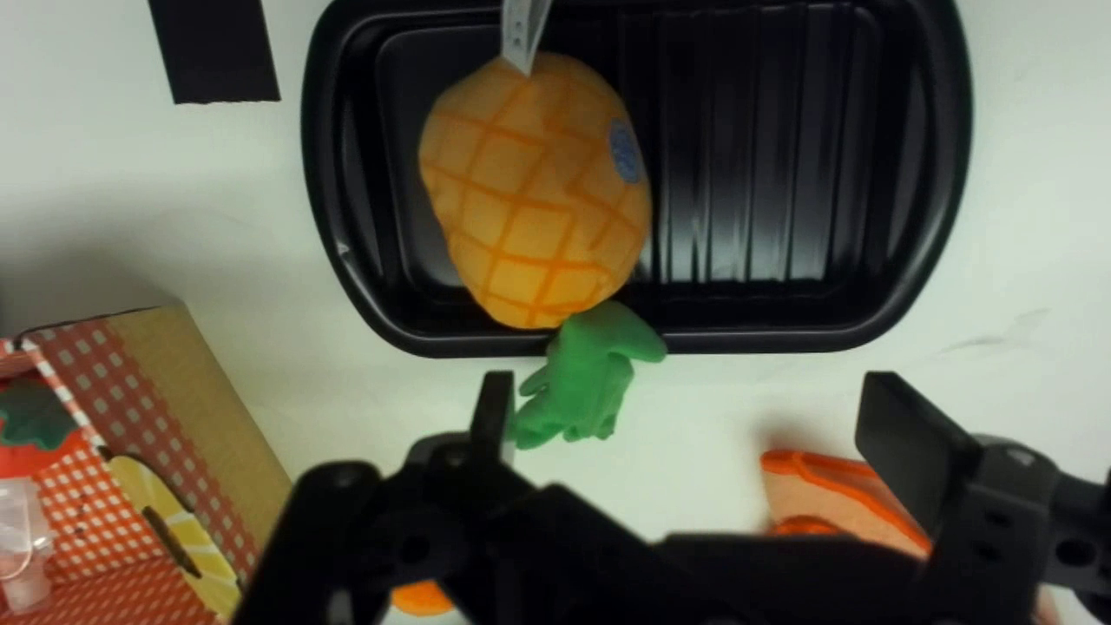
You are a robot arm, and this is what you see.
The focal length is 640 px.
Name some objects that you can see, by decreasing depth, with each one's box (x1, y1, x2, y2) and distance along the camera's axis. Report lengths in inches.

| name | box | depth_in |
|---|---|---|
| black tape | [148, 0, 280, 103] | 10.9 |
| red checkered cardboard box | [0, 306, 290, 625] | 10.8 |
| black tray | [302, 0, 971, 357] | 10.5 |
| pineapple plush toy | [419, 52, 666, 448] | 8.1 |

